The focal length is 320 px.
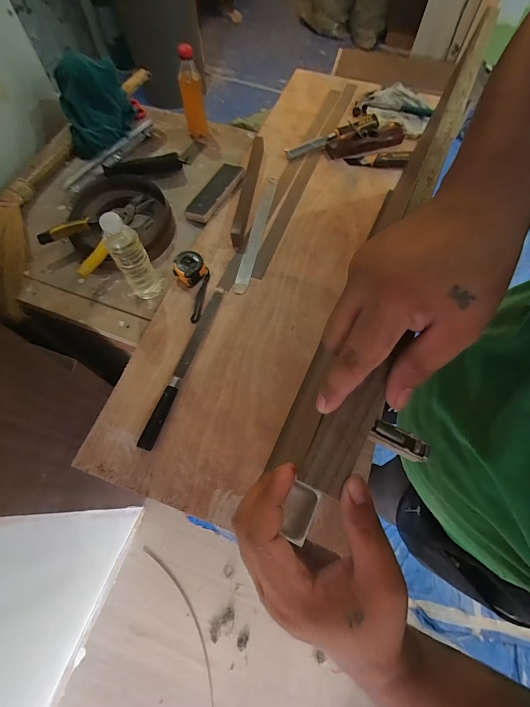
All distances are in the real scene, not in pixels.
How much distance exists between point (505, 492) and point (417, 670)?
0.130 meters

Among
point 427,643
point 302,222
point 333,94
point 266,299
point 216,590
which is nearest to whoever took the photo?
point 427,643

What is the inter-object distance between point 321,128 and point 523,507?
3.243 ft

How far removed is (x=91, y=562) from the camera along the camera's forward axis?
1087 mm

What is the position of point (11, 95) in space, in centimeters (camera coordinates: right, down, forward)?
(-60.3, -61.4, 76.7)

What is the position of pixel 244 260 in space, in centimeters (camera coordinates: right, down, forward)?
(-4.4, -19.7, 68.3)

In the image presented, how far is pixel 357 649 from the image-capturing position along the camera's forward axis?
7.28 inches

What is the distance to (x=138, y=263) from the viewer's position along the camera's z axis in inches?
22.08

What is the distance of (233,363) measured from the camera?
0.584 m

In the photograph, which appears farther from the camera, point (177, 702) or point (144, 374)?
point (177, 702)

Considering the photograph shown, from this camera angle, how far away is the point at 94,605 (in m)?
1.046

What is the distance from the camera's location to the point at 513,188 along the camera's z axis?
17.6 cm

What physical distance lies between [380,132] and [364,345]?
0.861 meters

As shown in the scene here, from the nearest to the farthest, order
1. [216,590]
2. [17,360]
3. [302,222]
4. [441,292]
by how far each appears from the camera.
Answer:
[441,292] → [17,360] → [302,222] → [216,590]

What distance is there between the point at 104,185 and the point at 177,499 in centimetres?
72.2

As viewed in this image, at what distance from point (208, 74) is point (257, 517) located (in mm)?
2922

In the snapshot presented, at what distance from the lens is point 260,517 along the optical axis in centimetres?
19.4

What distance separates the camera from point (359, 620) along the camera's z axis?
0.182m

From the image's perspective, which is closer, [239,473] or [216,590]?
[239,473]

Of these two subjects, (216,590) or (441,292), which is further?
(216,590)

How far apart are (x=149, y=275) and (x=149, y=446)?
1.010 feet

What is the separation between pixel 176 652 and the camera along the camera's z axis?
100.2 centimetres

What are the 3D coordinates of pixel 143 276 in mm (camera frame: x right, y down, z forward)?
(-224, -141, 594)
